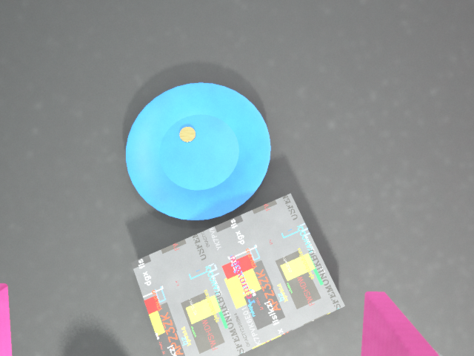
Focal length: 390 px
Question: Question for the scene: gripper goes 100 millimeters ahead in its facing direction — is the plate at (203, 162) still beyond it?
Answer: Yes

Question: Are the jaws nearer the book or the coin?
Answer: The book

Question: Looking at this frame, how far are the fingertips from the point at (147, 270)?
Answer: Roughly 309 millimeters

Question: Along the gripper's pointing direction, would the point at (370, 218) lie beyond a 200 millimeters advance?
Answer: Yes

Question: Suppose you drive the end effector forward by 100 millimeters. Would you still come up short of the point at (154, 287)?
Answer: Yes

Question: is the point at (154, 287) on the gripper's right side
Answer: No

